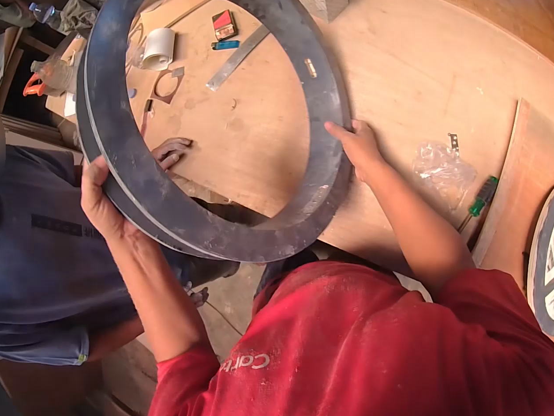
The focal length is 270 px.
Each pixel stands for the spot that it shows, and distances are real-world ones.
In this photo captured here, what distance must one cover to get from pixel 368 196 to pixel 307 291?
1.001ft

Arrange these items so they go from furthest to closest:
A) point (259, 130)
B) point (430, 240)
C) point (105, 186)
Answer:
point (259, 130) → point (430, 240) → point (105, 186)

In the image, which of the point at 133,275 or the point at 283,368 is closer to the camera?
the point at 283,368

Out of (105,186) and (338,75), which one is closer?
(105,186)

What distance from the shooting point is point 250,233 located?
317 millimetres

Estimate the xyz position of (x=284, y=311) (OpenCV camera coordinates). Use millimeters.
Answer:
(9, 133, 333)

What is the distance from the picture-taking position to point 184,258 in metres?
0.789

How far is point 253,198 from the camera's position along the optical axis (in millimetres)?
641

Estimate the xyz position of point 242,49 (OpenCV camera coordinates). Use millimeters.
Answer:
(-97, -417, 627)

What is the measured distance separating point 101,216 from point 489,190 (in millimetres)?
707

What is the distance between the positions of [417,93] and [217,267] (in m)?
0.839

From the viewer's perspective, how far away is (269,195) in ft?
2.094

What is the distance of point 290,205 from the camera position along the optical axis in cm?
48.1

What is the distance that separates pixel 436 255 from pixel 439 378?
0.785 ft

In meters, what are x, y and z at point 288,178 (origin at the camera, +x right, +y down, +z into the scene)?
(0.026, -0.069, 0.632)

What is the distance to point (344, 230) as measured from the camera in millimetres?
597

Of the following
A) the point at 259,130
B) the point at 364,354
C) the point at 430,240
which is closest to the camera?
the point at 364,354

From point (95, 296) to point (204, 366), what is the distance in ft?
1.037

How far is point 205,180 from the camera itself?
2.205 ft

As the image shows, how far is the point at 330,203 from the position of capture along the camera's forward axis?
0.451m

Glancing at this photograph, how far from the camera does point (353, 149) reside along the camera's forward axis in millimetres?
461

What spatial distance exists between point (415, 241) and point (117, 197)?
1.353ft

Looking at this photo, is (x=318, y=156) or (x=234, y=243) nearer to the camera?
(x=234, y=243)
